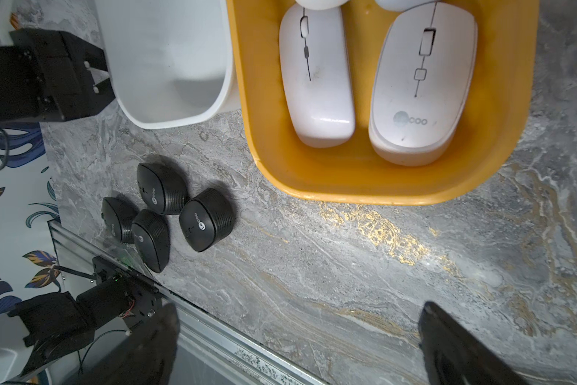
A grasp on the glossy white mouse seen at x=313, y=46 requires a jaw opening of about 5.3cm.
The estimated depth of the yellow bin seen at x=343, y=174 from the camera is 20.1cm.
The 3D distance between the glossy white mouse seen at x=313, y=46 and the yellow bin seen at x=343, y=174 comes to 9.3cm.
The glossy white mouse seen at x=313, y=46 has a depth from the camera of 18.4cm.
